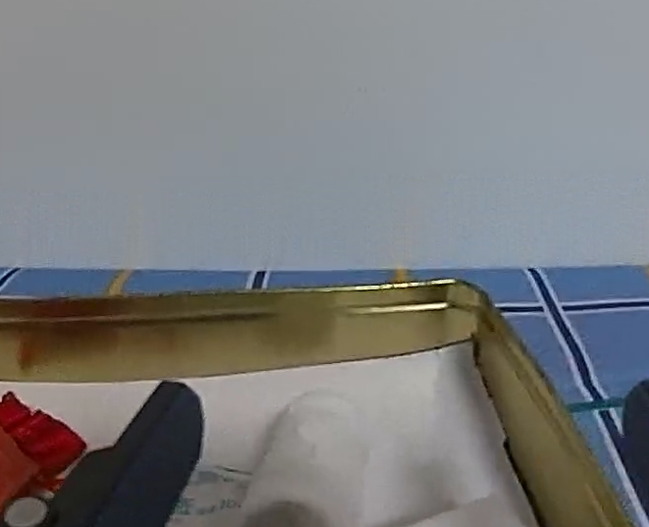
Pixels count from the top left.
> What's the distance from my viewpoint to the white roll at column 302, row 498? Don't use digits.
fifteen centimetres
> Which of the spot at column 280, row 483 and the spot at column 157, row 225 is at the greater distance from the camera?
the spot at column 157, row 225
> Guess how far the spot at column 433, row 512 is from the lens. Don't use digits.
twenty centimetres
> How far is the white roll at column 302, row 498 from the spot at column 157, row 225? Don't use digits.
twenty-three centimetres
